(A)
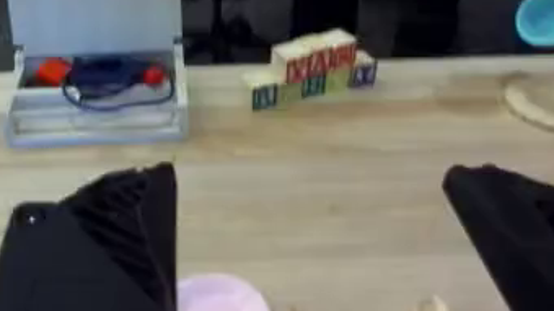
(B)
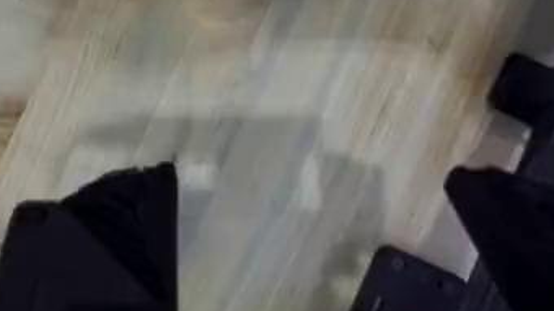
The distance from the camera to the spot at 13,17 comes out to 0.429m.
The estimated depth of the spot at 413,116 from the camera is 0.477m.
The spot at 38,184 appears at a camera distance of 0.429m.
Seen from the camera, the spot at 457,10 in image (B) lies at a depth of 0.485m.
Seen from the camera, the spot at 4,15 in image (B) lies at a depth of 0.427m.
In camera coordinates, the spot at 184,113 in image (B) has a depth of 0.448m.
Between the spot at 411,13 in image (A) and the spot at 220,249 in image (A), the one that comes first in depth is the spot at 220,249 in image (A).
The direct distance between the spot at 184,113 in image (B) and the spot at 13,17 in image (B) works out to 0.152m.
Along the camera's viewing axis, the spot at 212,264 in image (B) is 0.449m out.
